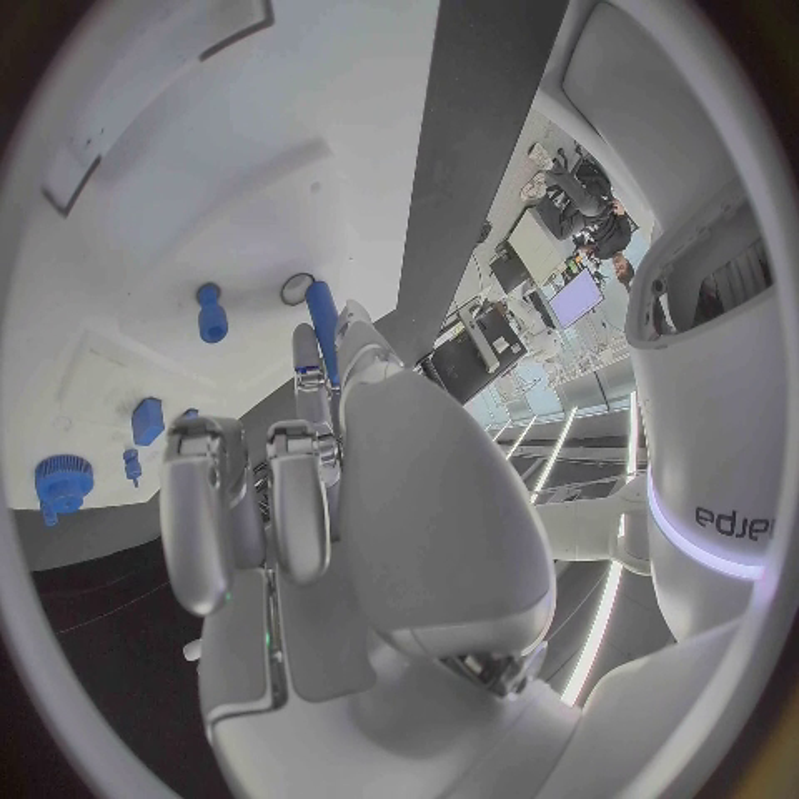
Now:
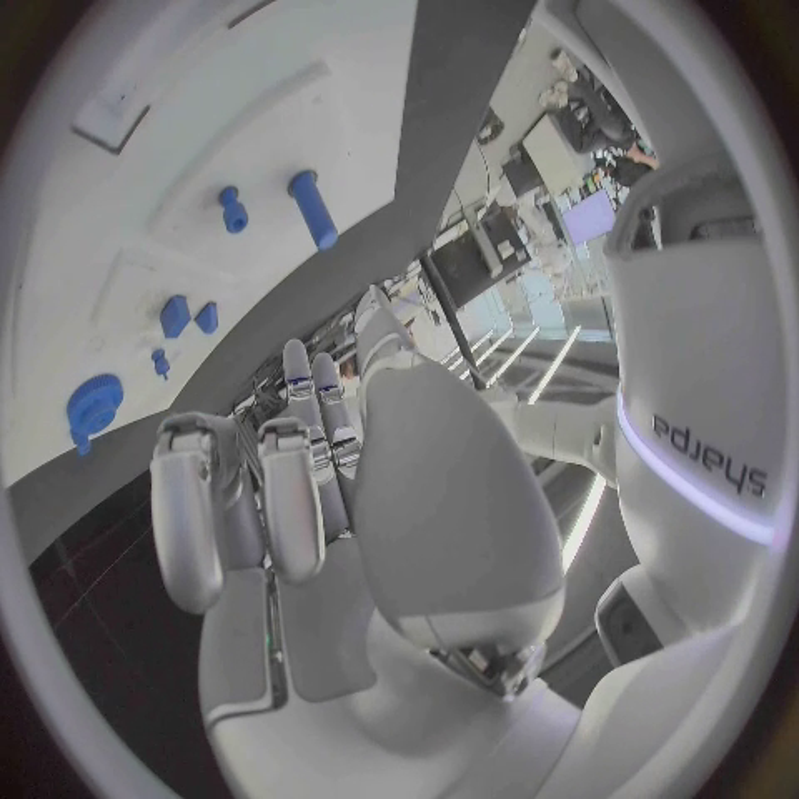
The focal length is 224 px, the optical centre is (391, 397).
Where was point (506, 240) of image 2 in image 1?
[501, 336]
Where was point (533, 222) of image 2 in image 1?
[522, 313]
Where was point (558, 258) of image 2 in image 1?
[549, 344]
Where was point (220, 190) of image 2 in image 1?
[199, 286]
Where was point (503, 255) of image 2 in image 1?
[498, 350]
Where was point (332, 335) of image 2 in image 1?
hidden
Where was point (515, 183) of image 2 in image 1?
[503, 280]
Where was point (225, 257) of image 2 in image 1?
[207, 365]
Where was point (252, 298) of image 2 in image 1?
[241, 409]
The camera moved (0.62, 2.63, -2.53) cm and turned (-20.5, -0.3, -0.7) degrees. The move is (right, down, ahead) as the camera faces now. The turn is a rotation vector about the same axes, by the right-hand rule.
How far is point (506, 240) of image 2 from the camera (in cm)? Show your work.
Match in image 1: (501, 336)
Lens distortion: too large to triangulate
Estimated depth ≈ 114.3 cm
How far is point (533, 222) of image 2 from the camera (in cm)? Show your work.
Match in image 1: (522, 313)
Lens distortion: too large to triangulate
Estimated depth ≈ 245.3 cm
